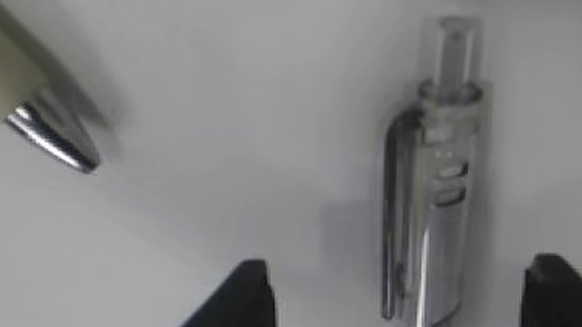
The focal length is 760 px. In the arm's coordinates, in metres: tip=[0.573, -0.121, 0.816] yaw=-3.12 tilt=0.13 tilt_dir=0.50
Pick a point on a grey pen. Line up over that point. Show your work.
Grey pen: pixel (428, 241)
Spot straight below the gripper: (401, 222)
Offset right in the picture ≈ 0.005 m
Offset up in the picture ≈ -0.003 m
Picture right, in the arm's axes = (cos(yaw), sin(yaw)) = (cos(-3.12), sin(-3.12)) = (-1.000, -0.022)
Picture up, in the arm's axes = (-sin(yaw), cos(yaw)) = (0.022, -1.000)
Move = offset right × picture right + offset up × picture up = 0.005 × (-1.000, -0.022) + (-0.003) × (0.022, -1.000) = (-0.005, 0.003) m
New position = tip + move = (0.573, -0.121) + (-0.005, 0.003) = (0.568, -0.118) m
Length of the move = √((-0.005)² + 0.003²) = 0.006 m
Lined up before the move (within 0.02 m)? 0.006 < 0.02, so yes
